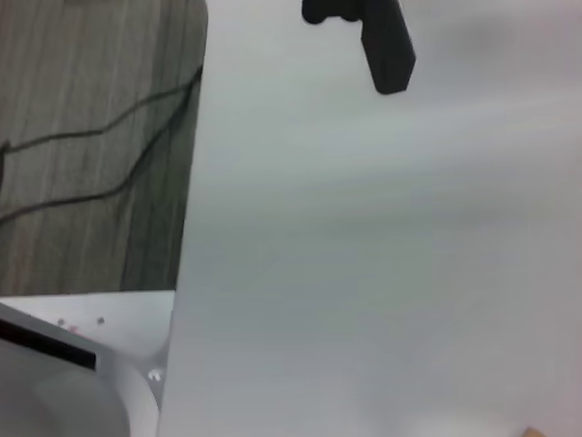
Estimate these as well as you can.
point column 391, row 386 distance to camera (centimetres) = 25.5
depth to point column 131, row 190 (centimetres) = 129.1
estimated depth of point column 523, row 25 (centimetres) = 29.7
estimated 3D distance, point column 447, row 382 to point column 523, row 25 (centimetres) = 15.6
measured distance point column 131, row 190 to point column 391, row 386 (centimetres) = 109.6
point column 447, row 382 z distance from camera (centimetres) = 24.9
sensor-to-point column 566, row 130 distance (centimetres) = 27.3
